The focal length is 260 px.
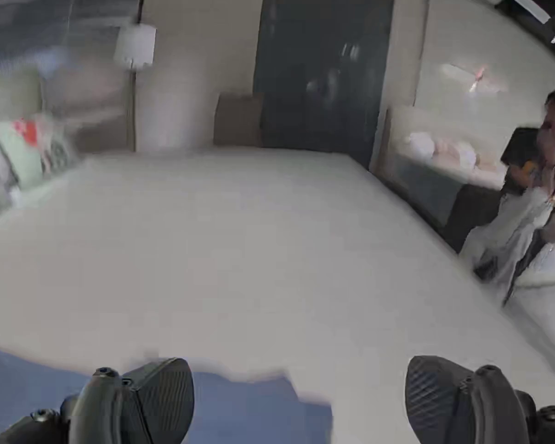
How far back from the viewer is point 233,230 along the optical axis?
1.825 feet

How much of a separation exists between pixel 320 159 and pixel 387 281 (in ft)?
3.232

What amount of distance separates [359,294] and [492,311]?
0.869ft

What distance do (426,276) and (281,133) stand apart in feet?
8.604

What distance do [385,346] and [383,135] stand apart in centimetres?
294.8

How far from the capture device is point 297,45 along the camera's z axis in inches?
94.26

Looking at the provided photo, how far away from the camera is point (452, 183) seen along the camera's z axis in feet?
5.226

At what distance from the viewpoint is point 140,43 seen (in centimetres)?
168.8

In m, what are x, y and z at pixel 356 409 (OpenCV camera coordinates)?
(0.078, 0.195, 0.216)

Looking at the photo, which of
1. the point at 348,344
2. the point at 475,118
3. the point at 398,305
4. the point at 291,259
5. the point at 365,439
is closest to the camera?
the point at 365,439

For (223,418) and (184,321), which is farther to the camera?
(184,321)

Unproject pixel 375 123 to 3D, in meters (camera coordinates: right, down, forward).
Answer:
(1.115, -1.170, 2.771)

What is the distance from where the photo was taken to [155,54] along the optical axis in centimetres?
232.5

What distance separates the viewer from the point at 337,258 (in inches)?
19.03

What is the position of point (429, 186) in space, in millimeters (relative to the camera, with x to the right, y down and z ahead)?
(1235, -308, 1883)

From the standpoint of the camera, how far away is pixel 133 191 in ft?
2.461

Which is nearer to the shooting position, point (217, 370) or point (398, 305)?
point (217, 370)

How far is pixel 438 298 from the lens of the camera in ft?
1.252

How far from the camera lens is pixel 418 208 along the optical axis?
202.5 centimetres

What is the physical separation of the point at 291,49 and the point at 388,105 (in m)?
1.269

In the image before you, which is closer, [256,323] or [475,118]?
[256,323]

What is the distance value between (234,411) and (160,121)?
3.037m

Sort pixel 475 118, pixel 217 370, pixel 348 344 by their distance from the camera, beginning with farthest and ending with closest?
pixel 475 118 > pixel 348 344 > pixel 217 370
